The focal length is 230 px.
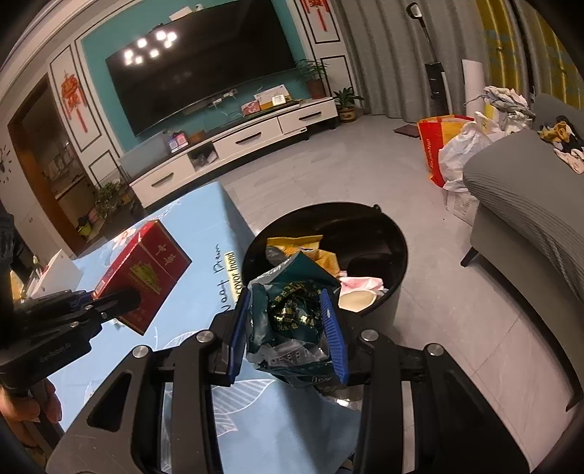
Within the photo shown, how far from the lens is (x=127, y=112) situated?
4.580ft

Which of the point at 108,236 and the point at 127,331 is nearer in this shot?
the point at 127,331

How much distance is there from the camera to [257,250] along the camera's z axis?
33.5cm

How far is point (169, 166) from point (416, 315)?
1.940 m

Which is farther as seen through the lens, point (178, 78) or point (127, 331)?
point (178, 78)

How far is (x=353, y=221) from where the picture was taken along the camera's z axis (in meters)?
0.347

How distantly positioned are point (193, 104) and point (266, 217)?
1393 mm

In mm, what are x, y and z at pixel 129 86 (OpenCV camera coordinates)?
(-1430, -1344, 1269)

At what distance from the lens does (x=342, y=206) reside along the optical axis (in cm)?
34.7

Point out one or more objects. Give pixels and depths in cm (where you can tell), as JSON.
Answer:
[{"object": "white TV cabinet", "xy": [237, 149], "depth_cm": 179.6}, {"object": "white box", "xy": [55, 273]}, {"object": "crumpled dark green snack bag", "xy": [292, 313], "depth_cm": 10.6}, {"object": "bin", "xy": [365, 222], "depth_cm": 32.9}, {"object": "grey sofa", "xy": [529, 226]}]

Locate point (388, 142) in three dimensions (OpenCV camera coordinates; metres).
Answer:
(0.757, -0.729, 1.503)

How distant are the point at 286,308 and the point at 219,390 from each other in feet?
0.528

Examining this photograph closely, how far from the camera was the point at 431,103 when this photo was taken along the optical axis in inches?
54.79

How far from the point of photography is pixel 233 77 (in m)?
1.616

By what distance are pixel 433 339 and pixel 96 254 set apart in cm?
107.7

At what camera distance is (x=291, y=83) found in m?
1.860

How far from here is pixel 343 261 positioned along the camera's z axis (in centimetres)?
39.2

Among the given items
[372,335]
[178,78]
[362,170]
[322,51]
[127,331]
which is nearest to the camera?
[372,335]
